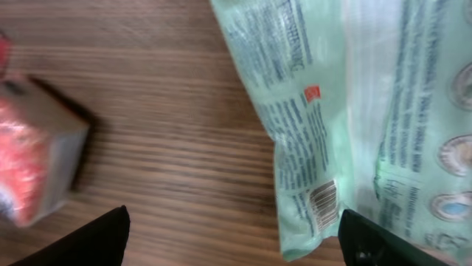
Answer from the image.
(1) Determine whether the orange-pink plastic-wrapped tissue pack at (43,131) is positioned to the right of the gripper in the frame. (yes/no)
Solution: no
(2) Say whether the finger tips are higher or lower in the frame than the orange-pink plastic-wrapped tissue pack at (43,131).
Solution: lower
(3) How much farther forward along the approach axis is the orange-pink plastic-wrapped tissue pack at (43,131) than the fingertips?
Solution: around 3.4 cm
